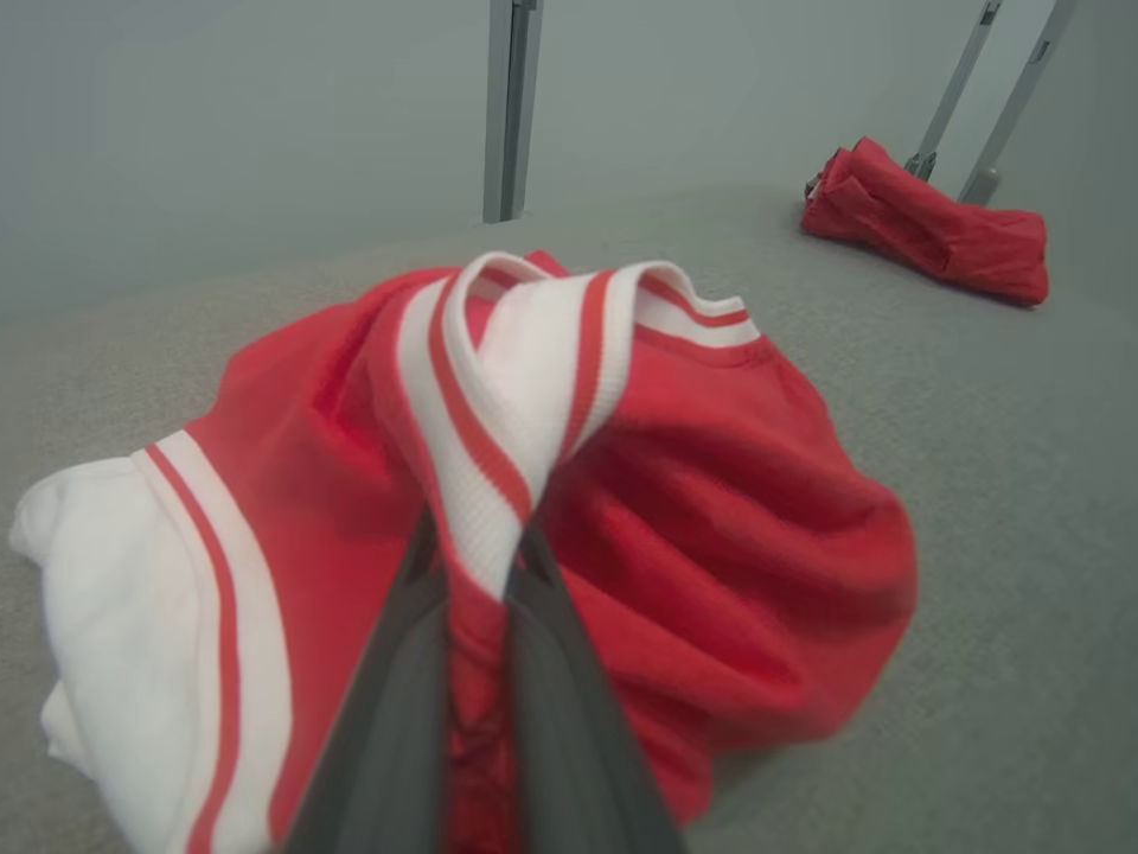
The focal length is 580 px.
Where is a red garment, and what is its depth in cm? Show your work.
Position in the image: (973, 244)
Edges: (817, 177), (1043, 259)
Span in the image = √((1043 − 817)² + (259 − 177)²) = 240 px
Actual span ≈ 14.6 cm
Depth = focal length × actual span ÷ span in the image = 580 × 14.6 ÷ 240 = 35.3 cm
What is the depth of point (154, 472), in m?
0.18
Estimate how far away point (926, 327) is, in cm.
32.1
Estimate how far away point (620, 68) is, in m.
0.72
